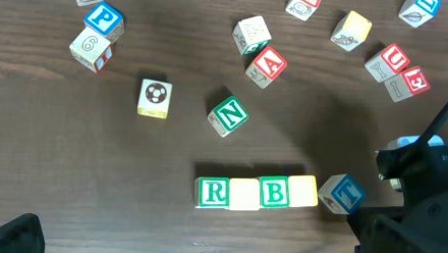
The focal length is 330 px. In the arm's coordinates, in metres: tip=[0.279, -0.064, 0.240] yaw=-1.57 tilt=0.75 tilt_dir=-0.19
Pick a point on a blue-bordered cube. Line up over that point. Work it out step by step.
Blue-bordered cube: at (103, 19)
Going straight down, the gripper lands at: (153, 216)
Error right in the image ≈ -0.063 m
Error up in the image ≈ 0.193 m
Image right, in the arm's axes = (cos(yaw), sin(yaw)) = (cos(-1.57), sin(-1.57)) = (0.001, -1.000)
Image up, in the arm's axes = (-sin(yaw), cos(yaw)) = (1.000, 0.001)
Move = error right × image right + error up × image up = -0.063 × (0.001, -1.000) + 0.193 × (1.000, 0.001) = (0.193, 0.063) m
New position = tip + move = (0.279, -0.064) + (0.193, 0.063) = (0.472, -0.001) m
Length of the move = √(0.193² + 0.063²) = 0.203 m
Lined up before the move (within 0.02 m)? 0.203 ≥ 0.02, so no
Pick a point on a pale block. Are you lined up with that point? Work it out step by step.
Pale block: at (341, 193)
Going straight down, the gripper lands at: (153, 216)
Error right in the image ≈ 0.182 m
Error up in the image ≈ 0.024 m
Image right, in the arm's axes = (cos(yaw), sin(yaw)) = (cos(-1.57), sin(-1.57)) = (0.001, -1.000)
Image up, in the arm's axes = (-sin(yaw), cos(yaw)) = (1.000, 0.001)
Move = error right × image right + error up × image up = 0.182 × (0.001, -1.000) + 0.024 × (1.000, 0.001) = (0.024, -0.182) m
New position = tip + move = (0.279, -0.064) + (0.024, -0.182) = (0.303, -0.246) m
Length of the move = √(0.024² + (-0.182)²) = 0.184 m
Lined up (within 0.02 m)? 0.184 ≥ 0.02, so no
